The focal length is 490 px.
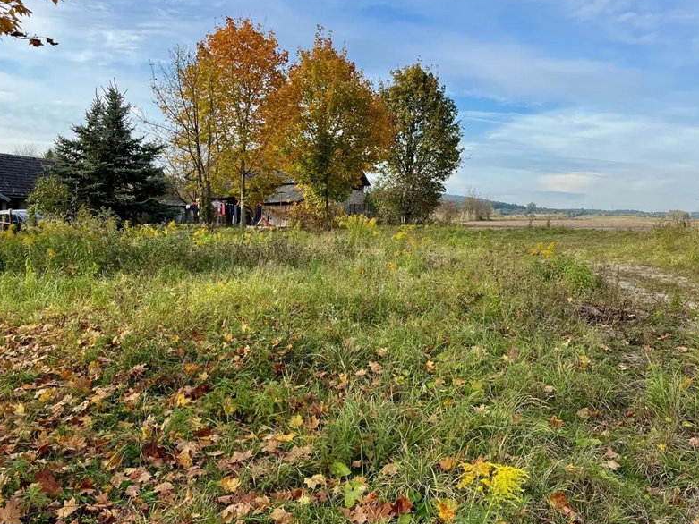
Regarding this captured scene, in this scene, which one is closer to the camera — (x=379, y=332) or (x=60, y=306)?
(x=379, y=332)

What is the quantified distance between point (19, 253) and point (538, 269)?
8177mm

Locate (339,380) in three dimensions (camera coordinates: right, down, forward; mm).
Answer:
(-78, 929, 3960)

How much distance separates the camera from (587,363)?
4.13 m

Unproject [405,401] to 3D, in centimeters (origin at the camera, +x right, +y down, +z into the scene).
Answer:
(39, 97, 352)

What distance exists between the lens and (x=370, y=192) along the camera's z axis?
3127 centimetres

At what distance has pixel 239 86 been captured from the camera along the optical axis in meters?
21.0

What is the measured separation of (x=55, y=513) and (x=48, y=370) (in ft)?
5.56

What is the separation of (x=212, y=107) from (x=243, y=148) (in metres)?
2.30

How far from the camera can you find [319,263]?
786 cm

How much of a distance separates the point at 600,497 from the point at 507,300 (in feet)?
9.59

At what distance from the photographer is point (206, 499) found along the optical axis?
2.78 meters

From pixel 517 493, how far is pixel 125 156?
24.3 meters

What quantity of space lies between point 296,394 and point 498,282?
3363 millimetres

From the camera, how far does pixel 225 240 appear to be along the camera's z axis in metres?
9.74

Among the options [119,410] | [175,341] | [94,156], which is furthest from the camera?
[94,156]

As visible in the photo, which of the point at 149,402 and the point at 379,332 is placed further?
the point at 379,332

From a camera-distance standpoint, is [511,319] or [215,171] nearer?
[511,319]

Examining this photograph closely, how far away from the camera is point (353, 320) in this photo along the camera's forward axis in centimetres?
513

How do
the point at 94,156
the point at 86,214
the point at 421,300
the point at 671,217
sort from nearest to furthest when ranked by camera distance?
the point at 421,300
the point at 86,214
the point at 671,217
the point at 94,156

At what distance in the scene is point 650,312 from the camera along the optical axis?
578 cm

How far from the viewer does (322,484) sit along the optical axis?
288 cm

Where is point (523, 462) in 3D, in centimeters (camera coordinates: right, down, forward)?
(98, 113, 286)
